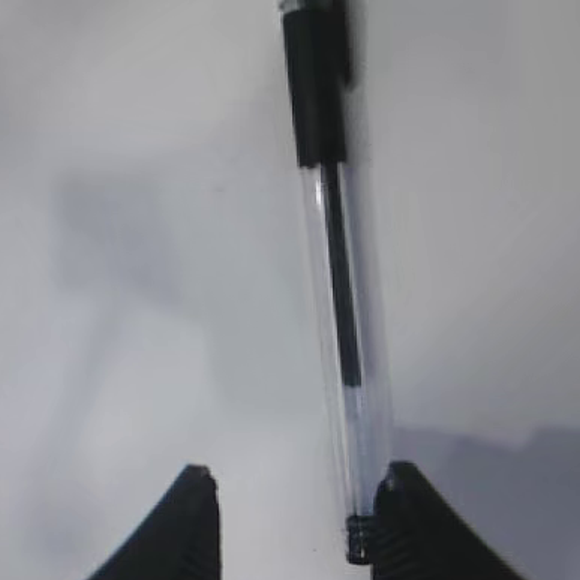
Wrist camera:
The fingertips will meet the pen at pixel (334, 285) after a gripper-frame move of 0.010 m right, 0.018 m up and 0.045 m forward.
